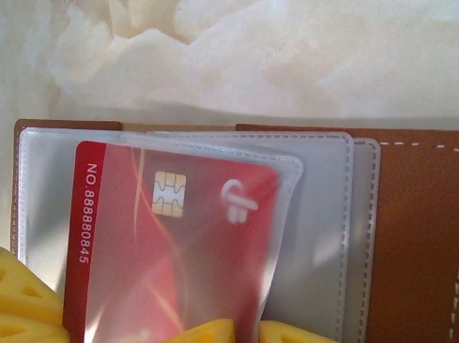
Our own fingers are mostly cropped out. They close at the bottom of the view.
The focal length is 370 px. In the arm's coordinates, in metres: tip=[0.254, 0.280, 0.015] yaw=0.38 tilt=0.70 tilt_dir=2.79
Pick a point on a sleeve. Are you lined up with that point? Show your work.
Sleeve: pixel (315, 242)
Where the gripper would land if lowered vertically: (251, 338)
Error right in the image ≈ 0.015 m
Error up in the image ≈ 0.024 m
Image right, in the arm's axes = (cos(yaw), sin(yaw)) = (cos(0.38), sin(0.38)) = (0.929, 0.371)
Image up, in the arm's axes = (-sin(yaw), cos(yaw)) = (-0.371, 0.929)
Move = error right · image right + error up · image up = 0.015 · (0.929, 0.371) + 0.024 · (-0.371, 0.929) = (0.005, 0.028) m
Target = tip + move = (0.254, 0.280) + (0.005, 0.028) = (0.259, 0.308) m
Distance to move = √(0.005² + 0.028²) = 0.028 m
Lined up (within 0.02 m)? 0.028 ≥ 0.02, so no
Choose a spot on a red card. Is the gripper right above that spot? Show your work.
Red card: pixel (155, 242)
Where the gripper would land if lowered vertically: (251, 338)
Error right in the image ≈ -0.023 m
Error up in the image ≈ 0.024 m
Image right, in the arm's axes = (cos(yaw), sin(yaw)) = (cos(0.38), sin(0.38)) = (0.929, 0.371)
Image up, in the arm's axes = (-sin(yaw), cos(yaw)) = (-0.371, 0.929)
Move = error right · image right + error up · image up = -0.023 · (0.929, 0.371) + 0.024 · (-0.371, 0.929) = (-0.030, 0.014) m
Target = tip + move = (0.254, 0.280) + (-0.030, 0.014) = (0.224, 0.294) m
Distance to move = √((-0.030)² + 0.014²) = 0.033 m
Lined up (within 0.02 m)? 0.033 ≥ 0.02, so no
